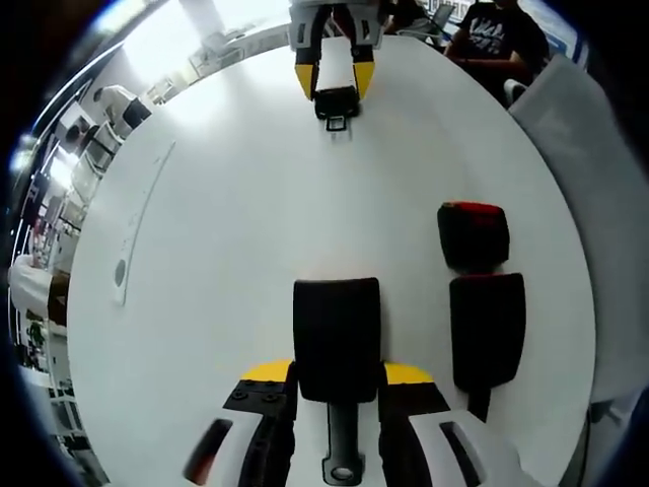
- Quick one: depth of the point at [420, 305]? Give it in inches.
= 5.3
- In this picture, how far from the camera is the point at [383, 86]? Give it in inches.
= 8.7
- Say whether the point at [177, 200] sits closer to the lens than the point at [210, 111] does.
= yep
- Distance of the point at [394, 404] from camera < 4 inches?
= yep
